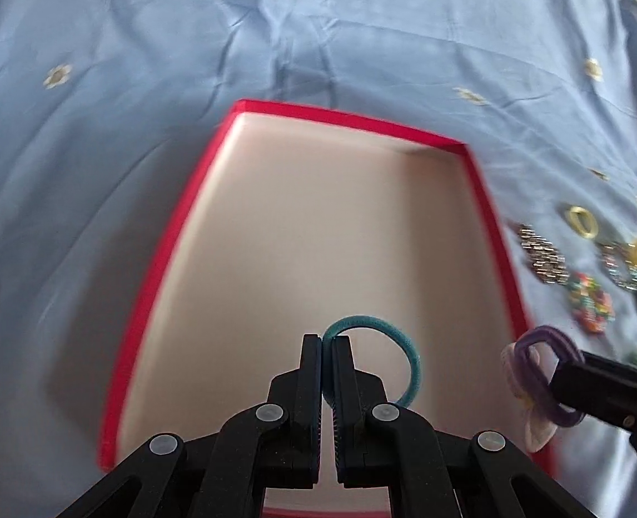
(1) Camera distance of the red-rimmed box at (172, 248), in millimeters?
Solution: The red-rimmed box at (172, 248) sits about 180 millimetres away.
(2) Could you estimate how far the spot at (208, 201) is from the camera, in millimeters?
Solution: It's about 228 millimetres away.
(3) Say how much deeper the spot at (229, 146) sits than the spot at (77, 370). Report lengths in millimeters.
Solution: The gap is 120 millimetres.
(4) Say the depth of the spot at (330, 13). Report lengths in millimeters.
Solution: Its depth is about 388 millimetres.
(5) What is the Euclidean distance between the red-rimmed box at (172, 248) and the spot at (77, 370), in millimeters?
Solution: My estimate is 87 millimetres.
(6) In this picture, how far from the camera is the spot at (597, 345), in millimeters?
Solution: The camera is 192 millimetres from the spot at (597, 345).
